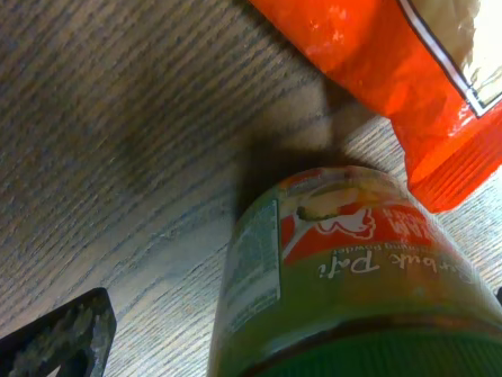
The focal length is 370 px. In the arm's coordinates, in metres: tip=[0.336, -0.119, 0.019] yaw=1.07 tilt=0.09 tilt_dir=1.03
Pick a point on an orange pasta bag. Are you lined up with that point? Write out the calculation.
Orange pasta bag: pixel (462, 50)
Spot straight below the gripper: (297, 242)
Error right in the picture ≈ 0.027 m
Error up in the picture ≈ 0.065 m
Picture right, in the arm's axes = (cos(yaw), sin(yaw)) = (cos(1.07), sin(1.07)) = (0.480, 0.877)
Picture up, in the arm's axes = (-sin(yaw), cos(yaw)) = (-0.877, 0.480)
Move = error right · picture right + error up · picture up = 0.027 · (0.480, 0.877) + 0.065 · (-0.877, 0.480) = (-0.044, 0.055) m
Goal = tip + move = (0.336, -0.119) + (-0.044, 0.055) = (0.292, -0.064) m
Distance to move = √((-0.044)² + 0.055²) = 0.070 m
Lined up (within 0.02 m)? 0.070 ≥ 0.02, so no
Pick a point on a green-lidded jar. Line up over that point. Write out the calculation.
Green-lidded jar: pixel (357, 298)
Spot straight below the gripper: (297, 242)
Error right in the picture ≈ 0.006 m
Error up in the picture ≈ 0.029 m, after correcting for the viewing angle (in raw pixels, the point is below the landing spot)
Picture right, in the arm's axes = (cos(yaw), sin(yaw)) = (cos(1.07), sin(1.07)) = (0.480, 0.877)
Picture up, in the arm's axes = (-sin(yaw), cos(yaw)) = (-0.877, 0.480)
Move = error right · picture right + error up · picture up = 0.006 · (0.480, 0.877) + 0.029 · (-0.877, 0.480) = (-0.023, 0.019) m
Goal = tip + move = (0.336, -0.119) + (-0.023, 0.019) = (0.313, -0.100) m
Distance to move = √((-0.023)² + 0.019²) = 0.030 m
Lined up before moving (within 0.02 m)? 0.030 ≥ 0.02, so no
